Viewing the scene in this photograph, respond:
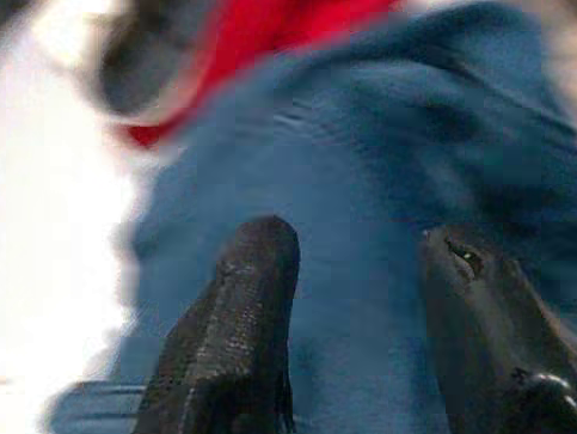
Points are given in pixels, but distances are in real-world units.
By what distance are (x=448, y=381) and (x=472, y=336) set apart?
0.043 ft

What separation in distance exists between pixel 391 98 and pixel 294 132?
42 millimetres

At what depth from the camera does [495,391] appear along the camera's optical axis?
0.061 meters

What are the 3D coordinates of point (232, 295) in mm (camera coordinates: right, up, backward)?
(-8, -11, -71)

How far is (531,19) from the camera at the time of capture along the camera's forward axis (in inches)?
7.22

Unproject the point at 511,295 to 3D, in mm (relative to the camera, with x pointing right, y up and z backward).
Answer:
(32, -11, -68)

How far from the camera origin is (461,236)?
0.083 meters

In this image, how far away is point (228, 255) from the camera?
3.23 inches

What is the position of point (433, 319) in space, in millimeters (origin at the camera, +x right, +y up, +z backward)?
(27, -19, -88)

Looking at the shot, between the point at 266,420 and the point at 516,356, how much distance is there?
0.034 m

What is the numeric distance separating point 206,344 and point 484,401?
3.8 cm

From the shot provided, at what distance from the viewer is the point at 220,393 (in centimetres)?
5.9

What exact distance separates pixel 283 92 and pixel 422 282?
0.119m

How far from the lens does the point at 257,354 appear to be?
2.53 inches

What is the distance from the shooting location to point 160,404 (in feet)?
0.198

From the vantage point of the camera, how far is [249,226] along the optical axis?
3.62 inches

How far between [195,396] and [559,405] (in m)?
0.044

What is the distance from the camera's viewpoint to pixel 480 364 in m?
0.065
